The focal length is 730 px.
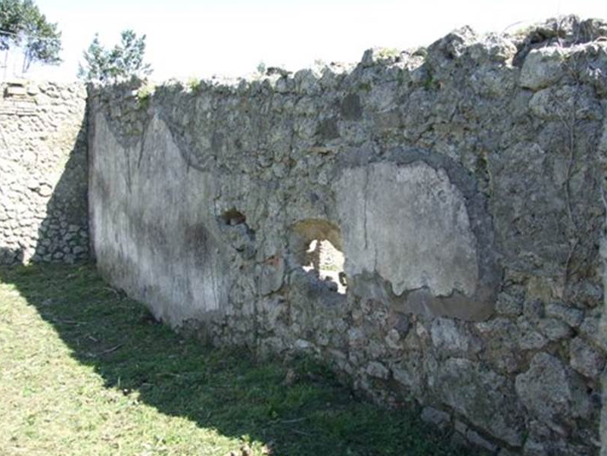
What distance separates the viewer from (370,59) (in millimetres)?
3973

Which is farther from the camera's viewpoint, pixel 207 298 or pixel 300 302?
pixel 207 298

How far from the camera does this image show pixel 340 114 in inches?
165

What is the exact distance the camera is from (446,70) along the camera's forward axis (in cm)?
347

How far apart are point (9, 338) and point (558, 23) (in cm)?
491

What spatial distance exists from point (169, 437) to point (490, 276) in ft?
6.15

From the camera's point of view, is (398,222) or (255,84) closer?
(398,222)

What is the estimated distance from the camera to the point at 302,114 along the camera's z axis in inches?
178

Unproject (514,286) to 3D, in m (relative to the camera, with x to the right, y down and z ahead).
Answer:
(0.91, 0.25, 3.15)

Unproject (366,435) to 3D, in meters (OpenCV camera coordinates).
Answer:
(0.31, 1.03, 3.65)

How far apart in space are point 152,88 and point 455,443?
449 centimetres

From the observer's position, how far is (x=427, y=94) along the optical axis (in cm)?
360

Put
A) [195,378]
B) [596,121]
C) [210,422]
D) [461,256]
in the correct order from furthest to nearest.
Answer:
[195,378] → [210,422] → [461,256] → [596,121]

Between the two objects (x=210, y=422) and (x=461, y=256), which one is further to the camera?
(x=210, y=422)

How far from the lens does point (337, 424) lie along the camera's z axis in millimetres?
3758

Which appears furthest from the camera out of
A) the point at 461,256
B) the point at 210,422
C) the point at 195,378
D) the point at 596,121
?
the point at 195,378

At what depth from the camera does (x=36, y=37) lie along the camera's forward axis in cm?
1879

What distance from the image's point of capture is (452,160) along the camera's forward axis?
344 centimetres

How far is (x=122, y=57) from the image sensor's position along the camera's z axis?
2542 centimetres

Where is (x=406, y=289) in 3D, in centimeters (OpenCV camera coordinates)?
(53, 32, 376)

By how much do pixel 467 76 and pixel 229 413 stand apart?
222cm

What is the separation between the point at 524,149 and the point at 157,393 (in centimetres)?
275

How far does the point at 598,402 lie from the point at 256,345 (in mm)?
2662
